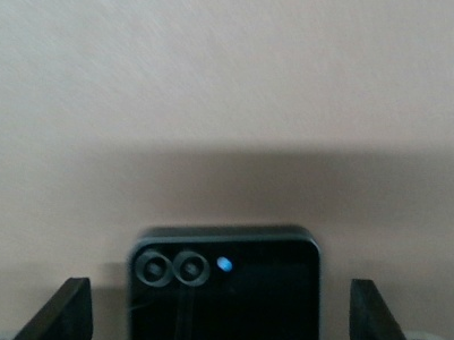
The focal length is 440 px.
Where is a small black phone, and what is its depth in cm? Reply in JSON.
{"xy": [224, 299], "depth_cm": 16.2}
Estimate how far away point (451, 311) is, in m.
0.184
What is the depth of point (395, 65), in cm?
17.4
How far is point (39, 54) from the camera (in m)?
0.165
